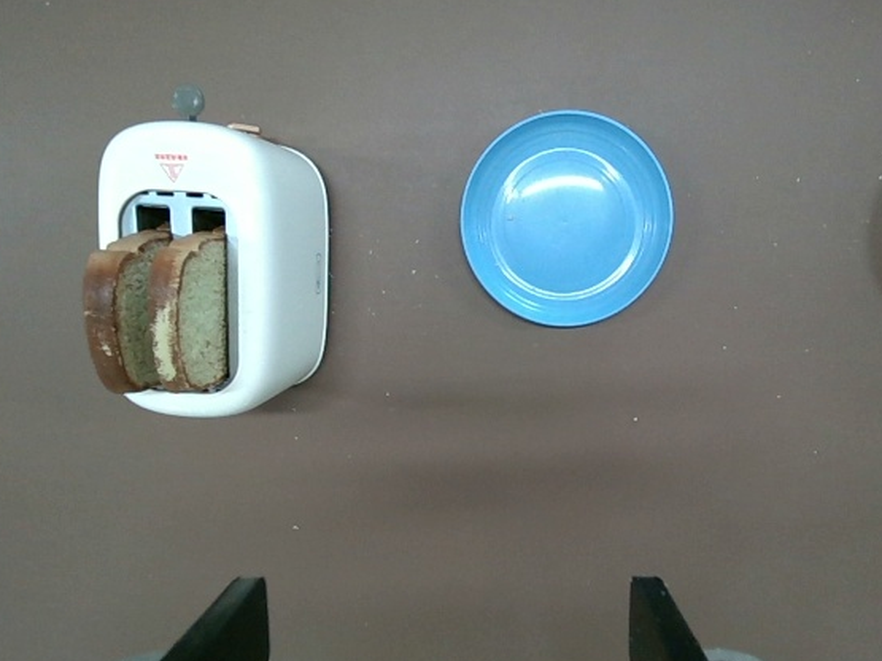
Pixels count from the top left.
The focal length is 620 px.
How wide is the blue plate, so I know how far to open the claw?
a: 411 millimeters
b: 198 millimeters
b
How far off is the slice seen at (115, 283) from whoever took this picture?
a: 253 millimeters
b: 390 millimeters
b
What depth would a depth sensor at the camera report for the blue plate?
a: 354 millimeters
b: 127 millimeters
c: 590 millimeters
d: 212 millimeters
c
